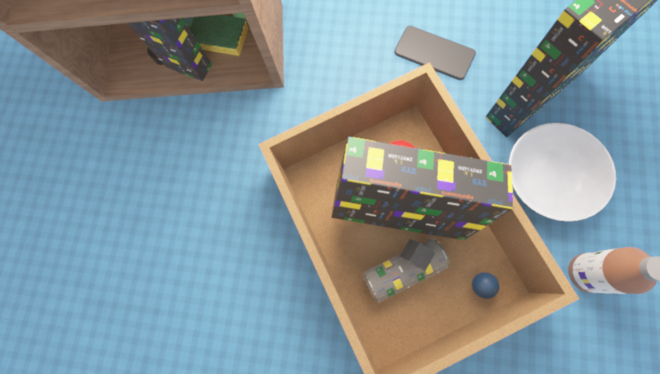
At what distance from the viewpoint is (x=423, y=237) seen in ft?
2.19

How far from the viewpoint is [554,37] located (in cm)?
47.2

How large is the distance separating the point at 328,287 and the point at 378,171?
182mm

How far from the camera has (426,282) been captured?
64.8 centimetres

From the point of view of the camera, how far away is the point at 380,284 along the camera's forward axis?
0.60 metres

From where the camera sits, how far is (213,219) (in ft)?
2.31

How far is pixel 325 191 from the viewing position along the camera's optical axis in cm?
70.0

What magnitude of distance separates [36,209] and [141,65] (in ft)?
1.11

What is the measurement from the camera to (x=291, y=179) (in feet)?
2.33

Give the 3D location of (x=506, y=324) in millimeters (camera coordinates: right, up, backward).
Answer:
(234, -182, -517)

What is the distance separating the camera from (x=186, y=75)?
764 millimetres

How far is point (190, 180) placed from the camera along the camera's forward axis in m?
0.73

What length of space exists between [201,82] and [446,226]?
1.736ft

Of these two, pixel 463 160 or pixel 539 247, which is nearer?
pixel 463 160

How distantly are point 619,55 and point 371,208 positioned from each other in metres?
0.58

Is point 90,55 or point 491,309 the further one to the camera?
point 90,55

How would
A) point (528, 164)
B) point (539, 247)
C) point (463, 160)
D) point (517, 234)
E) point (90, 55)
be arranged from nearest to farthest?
point (463, 160) < point (539, 247) < point (517, 234) < point (528, 164) < point (90, 55)

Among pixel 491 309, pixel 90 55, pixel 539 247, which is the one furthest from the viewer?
pixel 90 55

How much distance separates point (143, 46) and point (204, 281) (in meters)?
0.49

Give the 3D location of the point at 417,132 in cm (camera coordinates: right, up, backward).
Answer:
(16.1, 10.1, -71.5)

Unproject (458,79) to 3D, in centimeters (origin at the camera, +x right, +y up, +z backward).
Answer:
(24.2, 20.3, -73.2)

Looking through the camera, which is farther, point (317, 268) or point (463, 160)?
point (317, 268)

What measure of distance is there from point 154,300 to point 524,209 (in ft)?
2.17
